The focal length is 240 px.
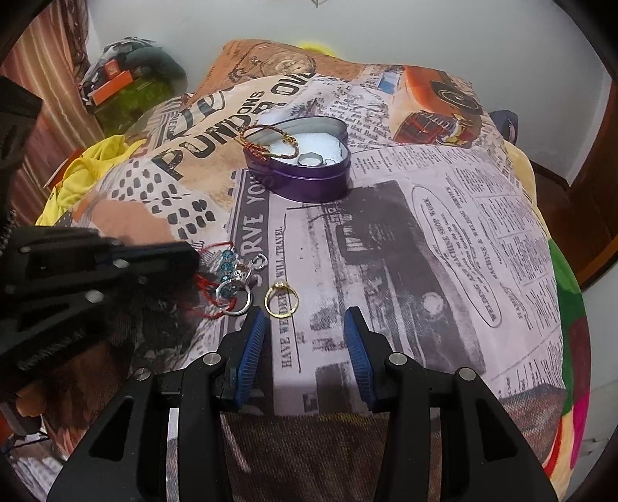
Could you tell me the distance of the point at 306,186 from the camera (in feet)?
0.583

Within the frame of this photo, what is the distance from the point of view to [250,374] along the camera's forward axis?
0.081m

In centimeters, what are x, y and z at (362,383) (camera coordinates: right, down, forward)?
(2.2, 4.8, 7.7)

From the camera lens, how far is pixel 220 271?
5.83 inches

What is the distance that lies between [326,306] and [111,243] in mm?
130

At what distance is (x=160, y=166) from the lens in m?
0.188

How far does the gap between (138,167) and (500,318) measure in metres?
0.315

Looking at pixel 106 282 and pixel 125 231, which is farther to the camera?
pixel 125 231

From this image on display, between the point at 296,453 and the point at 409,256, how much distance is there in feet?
0.426

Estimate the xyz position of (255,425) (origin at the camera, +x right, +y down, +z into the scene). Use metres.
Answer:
(-0.021, 0.077, 0.087)

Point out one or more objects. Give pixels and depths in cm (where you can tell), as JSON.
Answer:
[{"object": "blanket", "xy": [425, 231], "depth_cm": 15.8}, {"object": "gold ring", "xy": [281, 299]}, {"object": "tin", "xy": [304, 177], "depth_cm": 17.2}]

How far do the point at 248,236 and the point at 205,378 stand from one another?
11.6cm

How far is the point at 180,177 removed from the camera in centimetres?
19.3

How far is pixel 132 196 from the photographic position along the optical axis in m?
0.174

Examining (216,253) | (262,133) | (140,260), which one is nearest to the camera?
(140,260)

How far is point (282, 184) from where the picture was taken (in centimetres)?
18.6

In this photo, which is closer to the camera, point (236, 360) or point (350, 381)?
point (236, 360)

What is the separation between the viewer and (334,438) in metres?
0.082
